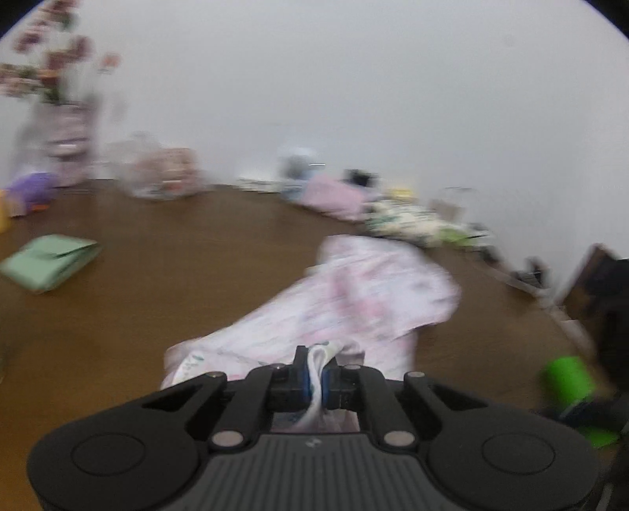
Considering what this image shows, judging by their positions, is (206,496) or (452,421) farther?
(452,421)

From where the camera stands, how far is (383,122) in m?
0.673

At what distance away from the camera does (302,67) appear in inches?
23.19

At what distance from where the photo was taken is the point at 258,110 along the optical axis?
2.087 ft

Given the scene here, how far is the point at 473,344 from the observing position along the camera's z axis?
330 mm

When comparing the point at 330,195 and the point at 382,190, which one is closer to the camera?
the point at 330,195

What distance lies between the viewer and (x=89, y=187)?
61.9 cm

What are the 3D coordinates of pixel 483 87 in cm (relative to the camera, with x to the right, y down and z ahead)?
(48.1, -54.3, 61.0)

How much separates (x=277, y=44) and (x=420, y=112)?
41.2 cm

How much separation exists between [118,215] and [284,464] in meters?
0.707

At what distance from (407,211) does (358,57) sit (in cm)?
42.7

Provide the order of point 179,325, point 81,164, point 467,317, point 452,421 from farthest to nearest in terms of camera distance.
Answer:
1. point 81,164
2. point 467,317
3. point 179,325
4. point 452,421

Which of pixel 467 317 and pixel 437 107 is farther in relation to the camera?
pixel 437 107

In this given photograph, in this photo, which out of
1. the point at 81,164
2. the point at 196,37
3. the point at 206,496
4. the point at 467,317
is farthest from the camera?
the point at 81,164

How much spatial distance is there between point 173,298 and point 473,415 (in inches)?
14.82

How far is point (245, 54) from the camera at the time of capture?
1.830 feet

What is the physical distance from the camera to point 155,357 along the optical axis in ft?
0.880

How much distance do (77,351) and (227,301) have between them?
209 millimetres

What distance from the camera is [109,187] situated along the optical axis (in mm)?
651

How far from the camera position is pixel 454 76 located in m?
0.601

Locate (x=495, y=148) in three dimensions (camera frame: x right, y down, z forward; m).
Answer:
(0.542, -0.387, 0.705)

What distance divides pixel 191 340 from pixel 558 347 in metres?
0.513

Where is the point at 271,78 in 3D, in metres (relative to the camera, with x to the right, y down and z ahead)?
(-0.112, -0.487, 0.598)
